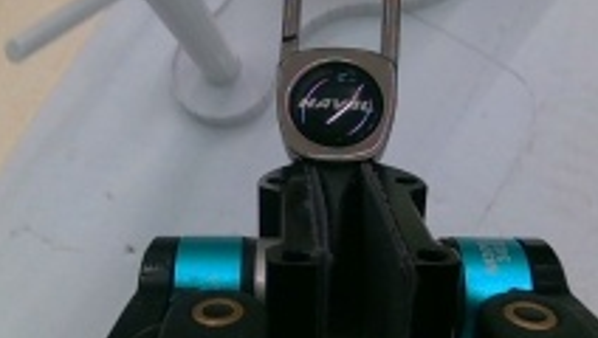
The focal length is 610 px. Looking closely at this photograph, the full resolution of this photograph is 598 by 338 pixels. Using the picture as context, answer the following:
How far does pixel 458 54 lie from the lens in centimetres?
33.7

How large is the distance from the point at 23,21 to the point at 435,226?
269 mm

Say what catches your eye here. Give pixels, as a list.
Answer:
- keychain (334, 60)
- peg (63, 23)

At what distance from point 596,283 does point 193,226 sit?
0.208m

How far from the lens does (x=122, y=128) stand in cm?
34.2

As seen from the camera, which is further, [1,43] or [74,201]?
[1,43]

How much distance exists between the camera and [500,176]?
1.057 ft

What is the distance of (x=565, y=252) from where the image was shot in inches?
12.29

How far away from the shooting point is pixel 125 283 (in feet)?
1.067

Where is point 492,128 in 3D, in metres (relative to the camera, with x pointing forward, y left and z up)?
(0.328, -0.102, 0.021)

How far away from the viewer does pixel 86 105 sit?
345 mm

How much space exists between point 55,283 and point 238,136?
12.9 centimetres

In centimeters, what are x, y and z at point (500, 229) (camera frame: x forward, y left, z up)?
(31.7, -10.3, -3.1)

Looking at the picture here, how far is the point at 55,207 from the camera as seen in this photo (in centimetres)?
33.6

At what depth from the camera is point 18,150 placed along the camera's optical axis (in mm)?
344

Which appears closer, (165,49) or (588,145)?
(588,145)

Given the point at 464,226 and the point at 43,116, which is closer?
the point at 464,226
